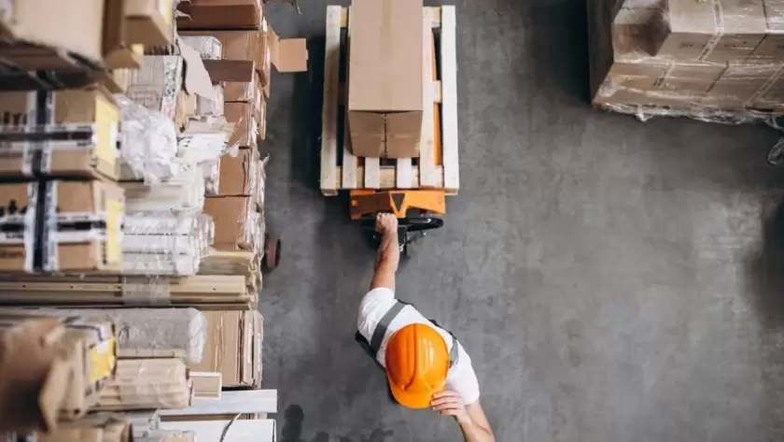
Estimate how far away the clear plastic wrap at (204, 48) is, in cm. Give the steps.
Edges: (184, 42), (221, 42)
Real size ≈ 19.2 cm
Size in pixels = 221 - 184 = 37 px
Focal length ≈ 640 px
Depth = focal length · real size / size in pixels = 640 · 19.2 / 37 = 332.1 cm
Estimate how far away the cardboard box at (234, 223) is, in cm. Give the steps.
Edges: (205, 213), (262, 213)
Real size ≈ 27.5 cm
Size in pixels = 262 - 205 = 57 px
Depth = focal length · real size / size in pixels = 640 · 27.5 / 57 = 308.8 cm
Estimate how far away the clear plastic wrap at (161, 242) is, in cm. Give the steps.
Edges: (121, 242), (213, 242)
Real size ≈ 33.5 cm
Size in pixels = 213 - 121 = 92 px
Depth = focal length · real size / size in pixels = 640 · 33.5 / 92 = 233.0 cm
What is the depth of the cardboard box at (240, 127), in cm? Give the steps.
Edges: (241, 102), (241, 147)
Real size ≈ 22.9 cm
Size in pixels = 147 - 102 = 45 px
Depth = focal length · real size / size in pixels = 640 · 22.9 / 45 = 325.7 cm
